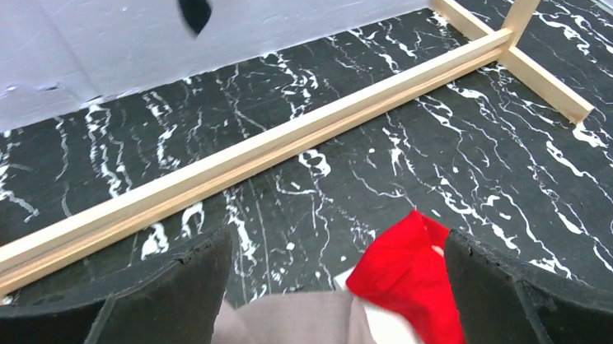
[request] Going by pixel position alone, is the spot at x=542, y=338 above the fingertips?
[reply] no
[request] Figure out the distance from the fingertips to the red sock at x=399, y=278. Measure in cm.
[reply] 12.4 cm
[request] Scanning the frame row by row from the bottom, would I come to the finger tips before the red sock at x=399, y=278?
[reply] no
